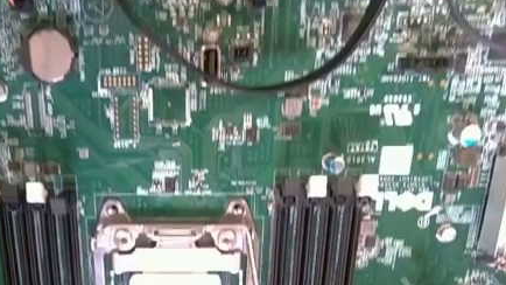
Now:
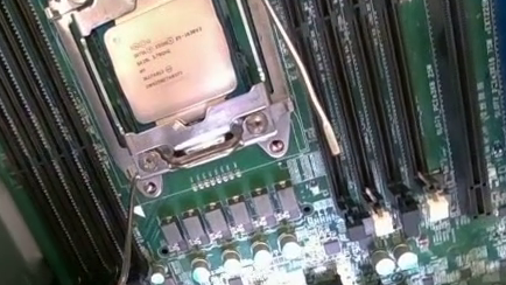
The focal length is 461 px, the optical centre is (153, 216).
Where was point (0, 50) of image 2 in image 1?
[38, 248]
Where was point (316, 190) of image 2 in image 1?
out of view
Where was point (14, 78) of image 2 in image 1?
[41, 271]
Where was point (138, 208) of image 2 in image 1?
out of view
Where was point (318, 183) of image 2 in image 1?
out of view
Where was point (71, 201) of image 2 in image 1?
out of view
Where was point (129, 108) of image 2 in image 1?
out of view
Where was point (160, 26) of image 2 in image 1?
out of view
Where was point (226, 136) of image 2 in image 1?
out of view
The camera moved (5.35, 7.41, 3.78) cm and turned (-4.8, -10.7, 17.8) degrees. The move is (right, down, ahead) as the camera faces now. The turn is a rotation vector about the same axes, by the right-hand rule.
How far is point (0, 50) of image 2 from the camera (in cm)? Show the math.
Same point in image 1: (38, 248)
Lens distortion: small
Without the rotation = (38, 248) rotated by (4.8, 10.7, -17.8) degrees = (134, 229)
Parallax in y = 229 - 50 = 179 px
Pixels from centre = 229 - 216 = 13 px
Depth = (focal length * move down - pixels from centre * move ahead) / parallax = (461 * 7.41 - 13 * 3.78) / 179 = (3416.01 - 49.14) / 179 = 3366.87 / 179 = 18.8 cm
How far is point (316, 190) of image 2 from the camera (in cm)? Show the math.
Same point in image 1: out of view, so can't triangulate
Depth ~ 19.6 cm
